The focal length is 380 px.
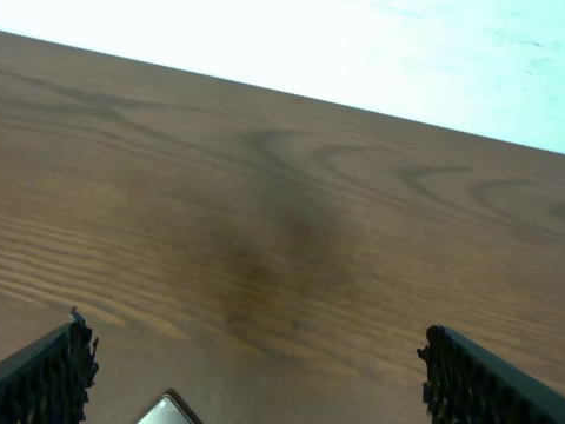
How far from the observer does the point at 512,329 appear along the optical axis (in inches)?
15.70

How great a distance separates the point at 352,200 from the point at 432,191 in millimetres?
107

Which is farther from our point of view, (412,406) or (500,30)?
(500,30)

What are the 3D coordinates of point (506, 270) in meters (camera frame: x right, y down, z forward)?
(0.251, 0.065, 0.435)

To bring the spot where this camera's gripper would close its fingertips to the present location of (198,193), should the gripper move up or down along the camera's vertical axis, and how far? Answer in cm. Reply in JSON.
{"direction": "up", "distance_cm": 5.4}

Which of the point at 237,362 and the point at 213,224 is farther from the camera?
the point at 213,224

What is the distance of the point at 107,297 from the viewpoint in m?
0.355

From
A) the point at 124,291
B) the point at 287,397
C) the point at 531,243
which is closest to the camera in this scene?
the point at 287,397

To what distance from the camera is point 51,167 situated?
418 millimetres

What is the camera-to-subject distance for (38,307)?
0.341m

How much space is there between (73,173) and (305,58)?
1.022 feet

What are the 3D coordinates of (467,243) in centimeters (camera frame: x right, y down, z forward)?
(21.3, 3.6, 44.7)

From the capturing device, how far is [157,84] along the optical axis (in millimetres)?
508

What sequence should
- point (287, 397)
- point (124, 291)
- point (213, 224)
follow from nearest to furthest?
1. point (287, 397)
2. point (124, 291)
3. point (213, 224)

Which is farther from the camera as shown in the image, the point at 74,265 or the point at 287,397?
the point at 74,265

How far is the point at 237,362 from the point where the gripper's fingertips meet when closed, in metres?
0.271

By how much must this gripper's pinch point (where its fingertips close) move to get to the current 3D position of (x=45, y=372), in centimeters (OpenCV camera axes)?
(-4.2, -0.3, -2.3)

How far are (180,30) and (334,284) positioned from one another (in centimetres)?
36.7

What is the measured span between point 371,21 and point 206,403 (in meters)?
0.429

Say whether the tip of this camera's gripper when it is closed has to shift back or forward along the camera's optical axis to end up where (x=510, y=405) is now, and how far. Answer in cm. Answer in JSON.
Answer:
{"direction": "back", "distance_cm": 2.9}

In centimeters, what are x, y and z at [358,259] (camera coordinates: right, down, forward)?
(8.1, 5.1, 41.5)

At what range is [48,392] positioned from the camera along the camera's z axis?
0.073 meters

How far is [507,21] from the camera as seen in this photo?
0.413 meters

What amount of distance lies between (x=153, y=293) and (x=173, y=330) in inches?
1.62

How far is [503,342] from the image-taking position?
0.390m

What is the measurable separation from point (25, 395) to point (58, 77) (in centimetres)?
53.5

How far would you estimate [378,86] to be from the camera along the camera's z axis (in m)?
0.505
